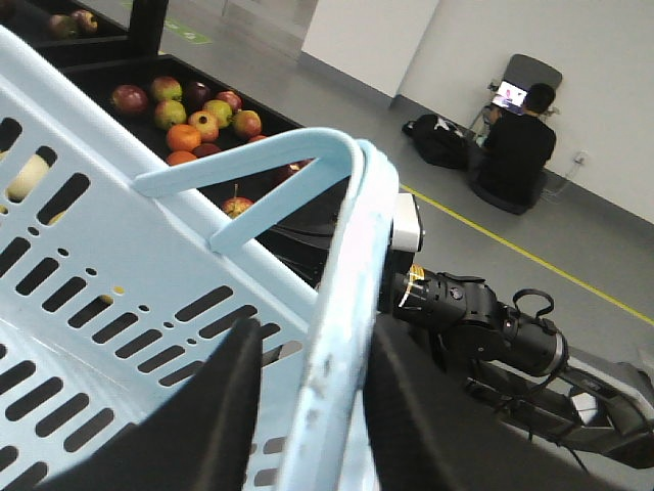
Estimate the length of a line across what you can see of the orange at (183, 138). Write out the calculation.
Actual size: about 7.1 cm
Endpoints: (167, 138), (200, 138)
Size in the image = 200 - 167 = 33 px
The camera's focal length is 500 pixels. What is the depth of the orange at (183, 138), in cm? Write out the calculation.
Distance from the camera = focal length * actual size / size in the image = 500 * 7.1 / 33 = 107.6 cm
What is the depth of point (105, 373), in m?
0.307
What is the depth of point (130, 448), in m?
0.067
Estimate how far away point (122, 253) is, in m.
0.245
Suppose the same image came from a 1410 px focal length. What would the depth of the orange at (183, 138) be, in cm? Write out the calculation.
Distance from the camera = focal length * actual size / size in the image = 1410 * 7.1 / 33 = 303.4 cm
